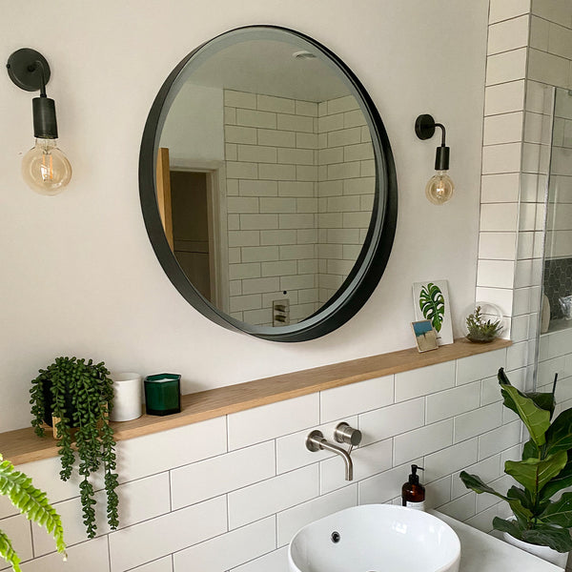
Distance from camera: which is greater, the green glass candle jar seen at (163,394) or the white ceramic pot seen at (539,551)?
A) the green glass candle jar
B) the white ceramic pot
B) the white ceramic pot
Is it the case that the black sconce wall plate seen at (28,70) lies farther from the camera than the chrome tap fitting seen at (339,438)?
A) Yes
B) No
B) No
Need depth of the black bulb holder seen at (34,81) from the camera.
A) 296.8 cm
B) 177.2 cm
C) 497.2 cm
B) 177.2 cm
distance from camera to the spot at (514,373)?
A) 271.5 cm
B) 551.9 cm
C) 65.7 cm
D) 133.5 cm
A) 271.5 cm
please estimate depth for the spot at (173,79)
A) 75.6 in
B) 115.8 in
A) 75.6 in
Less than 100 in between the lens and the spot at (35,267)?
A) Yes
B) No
A) Yes
